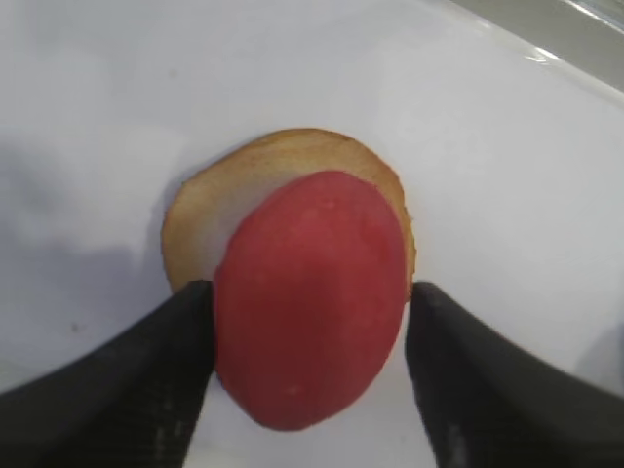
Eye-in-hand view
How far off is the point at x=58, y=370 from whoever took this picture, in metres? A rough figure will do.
~0.08 m.
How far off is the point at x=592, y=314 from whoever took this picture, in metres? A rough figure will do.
~0.21 m.
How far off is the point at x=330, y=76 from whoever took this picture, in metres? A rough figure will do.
~0.19 m.
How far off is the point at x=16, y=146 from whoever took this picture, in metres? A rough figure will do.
~0.18 m.
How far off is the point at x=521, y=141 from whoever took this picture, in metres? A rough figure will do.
~0.20 m.
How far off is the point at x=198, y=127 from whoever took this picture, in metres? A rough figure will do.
~0.19 m.
